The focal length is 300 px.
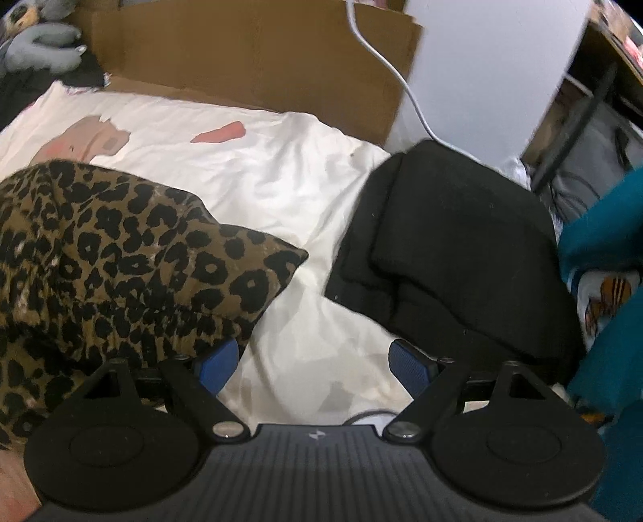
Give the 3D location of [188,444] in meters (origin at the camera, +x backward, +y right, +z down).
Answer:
(-0.049, -0.027, 0.035)

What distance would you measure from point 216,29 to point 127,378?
602 mm

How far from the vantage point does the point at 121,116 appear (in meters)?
0.362

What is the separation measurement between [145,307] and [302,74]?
0.413m

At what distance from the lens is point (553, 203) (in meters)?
0.470

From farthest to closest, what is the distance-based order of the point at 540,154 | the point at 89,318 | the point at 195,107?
the point at 540,154 → the point at 195,107 → the point at 89,318

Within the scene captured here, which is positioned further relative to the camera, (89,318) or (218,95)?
(218,95)

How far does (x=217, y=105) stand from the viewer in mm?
456

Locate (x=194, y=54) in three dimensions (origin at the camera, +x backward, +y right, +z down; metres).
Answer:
(-0.445, -0.258, -0.441)

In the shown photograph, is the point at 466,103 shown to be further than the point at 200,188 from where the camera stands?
Yes

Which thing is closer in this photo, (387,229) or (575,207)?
(387,229)

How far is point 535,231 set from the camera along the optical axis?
291 millimetres

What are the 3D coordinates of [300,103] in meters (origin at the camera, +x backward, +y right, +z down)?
(-0.436, -0.036, -0.277)

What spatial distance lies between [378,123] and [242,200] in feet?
0.839

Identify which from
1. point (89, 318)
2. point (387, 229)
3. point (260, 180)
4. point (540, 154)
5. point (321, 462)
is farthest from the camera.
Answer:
point (540, 154)

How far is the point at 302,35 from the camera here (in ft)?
1.160

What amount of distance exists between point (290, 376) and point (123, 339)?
11.8 centimetres

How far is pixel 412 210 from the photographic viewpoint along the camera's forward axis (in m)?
0.263

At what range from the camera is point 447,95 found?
34.4cm

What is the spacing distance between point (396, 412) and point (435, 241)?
0.468 ft

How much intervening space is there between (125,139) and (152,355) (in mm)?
331

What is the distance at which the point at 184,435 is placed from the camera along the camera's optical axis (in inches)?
2.02

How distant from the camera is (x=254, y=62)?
41.7 centimetres
